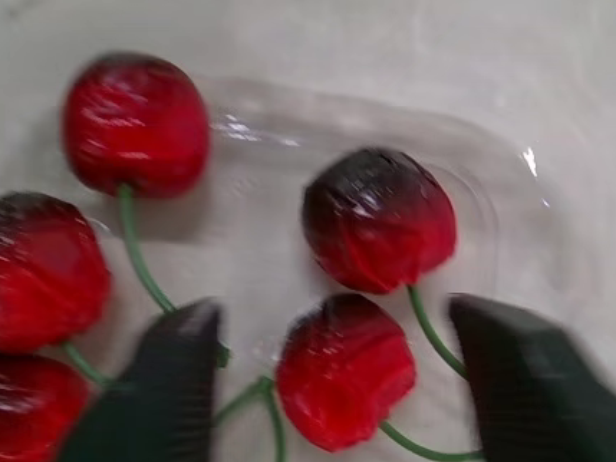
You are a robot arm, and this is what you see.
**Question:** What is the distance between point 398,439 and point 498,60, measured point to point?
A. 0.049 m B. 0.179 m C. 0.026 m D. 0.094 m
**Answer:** D.

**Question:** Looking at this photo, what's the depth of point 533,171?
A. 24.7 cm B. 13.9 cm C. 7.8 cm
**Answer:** B.

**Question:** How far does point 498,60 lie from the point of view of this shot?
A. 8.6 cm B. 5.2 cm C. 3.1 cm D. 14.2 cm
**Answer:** D.

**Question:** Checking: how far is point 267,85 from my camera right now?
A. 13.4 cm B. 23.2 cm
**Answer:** A.

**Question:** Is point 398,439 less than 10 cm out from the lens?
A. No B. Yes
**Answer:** A.

